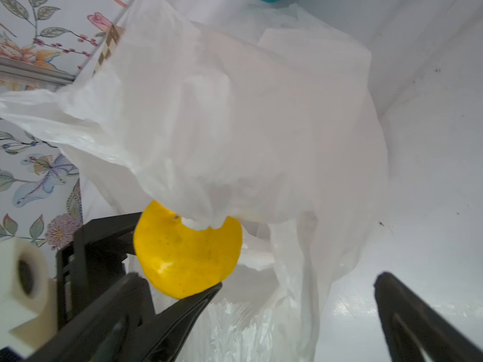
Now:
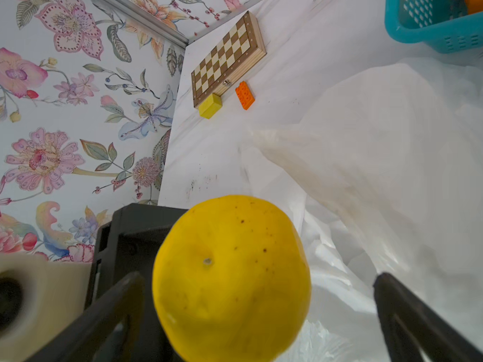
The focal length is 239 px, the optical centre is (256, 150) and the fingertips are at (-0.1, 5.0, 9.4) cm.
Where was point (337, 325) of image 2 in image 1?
[240, 295]
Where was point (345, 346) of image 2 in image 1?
[246, 310]
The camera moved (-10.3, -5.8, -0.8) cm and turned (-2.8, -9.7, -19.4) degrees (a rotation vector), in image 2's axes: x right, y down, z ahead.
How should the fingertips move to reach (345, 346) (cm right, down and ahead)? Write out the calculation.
Same point in image 1: (246, 310)
Lens distortion: small
Corrected for the turn = (246, 310) rotated by (2.8, 9.7, 19.4) degrees = (237, 287)
Disparity in x = 237 − 345 = -108 px
Pixels from centre = 237 − 256 = -19 px
Depth = (focal length × move right − pixels from centre × move ahead) ÷ disparity = (239 × (-10.3) − (-19) × (-0.8)) ÷ (-108) = (-2461.7 − 15.2) ÷ (-108) = -2476.9 ÷ (-108) = 22.9 cm
Right of the camera ≈ 8.6 cm
Down from the camera ≈ 17.6 cm
Offset = (right, down, depth) − fingertips = (8.6, 17.6, 22.9) − (-0.1, 5.0, 9.4) = (8.7, 12.6, 13.5) cm
Is that point where the fingertips would close? no
